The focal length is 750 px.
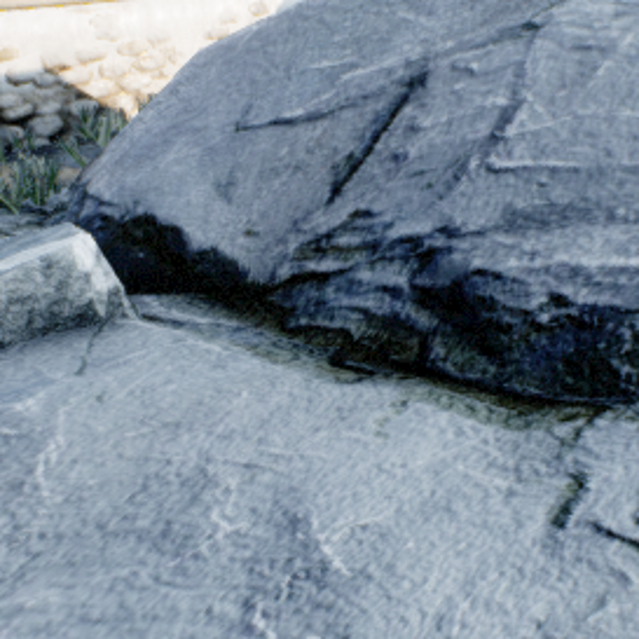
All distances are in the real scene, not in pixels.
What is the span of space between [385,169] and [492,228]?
56cm

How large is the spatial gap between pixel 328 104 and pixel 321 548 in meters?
2.11

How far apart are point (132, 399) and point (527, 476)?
120 centimetres

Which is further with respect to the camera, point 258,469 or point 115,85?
point 115,85

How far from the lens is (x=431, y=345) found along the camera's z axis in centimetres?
267

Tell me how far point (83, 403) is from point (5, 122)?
4.40 m

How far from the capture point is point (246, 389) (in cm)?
239

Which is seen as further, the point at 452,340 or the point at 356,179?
the point at 356,179

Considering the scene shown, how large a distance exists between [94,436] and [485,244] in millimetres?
1477

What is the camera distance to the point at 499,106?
9.57 feet

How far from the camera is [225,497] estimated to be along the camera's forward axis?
80.2 inches

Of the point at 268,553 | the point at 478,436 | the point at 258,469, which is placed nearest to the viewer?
the point at 268,553

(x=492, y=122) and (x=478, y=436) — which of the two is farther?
(x=492, y=122)

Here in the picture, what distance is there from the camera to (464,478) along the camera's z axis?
2.11 m

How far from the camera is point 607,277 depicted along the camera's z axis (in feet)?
8.09

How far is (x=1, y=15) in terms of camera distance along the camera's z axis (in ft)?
18.6

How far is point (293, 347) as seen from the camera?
110 inches

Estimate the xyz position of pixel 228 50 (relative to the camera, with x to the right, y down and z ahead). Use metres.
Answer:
(-0.46, -1.33, 3.75)

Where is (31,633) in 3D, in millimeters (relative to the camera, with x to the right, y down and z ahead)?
(-660, 719, 1680)

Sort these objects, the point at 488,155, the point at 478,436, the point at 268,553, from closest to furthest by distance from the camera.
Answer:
the point at 268,553 → the point at 478,436 → the point at 488,155

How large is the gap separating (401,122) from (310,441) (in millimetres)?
1534

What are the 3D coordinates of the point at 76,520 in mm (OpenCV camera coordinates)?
(-645, 535, 1953)

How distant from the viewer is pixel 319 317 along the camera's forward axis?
9.40 feet
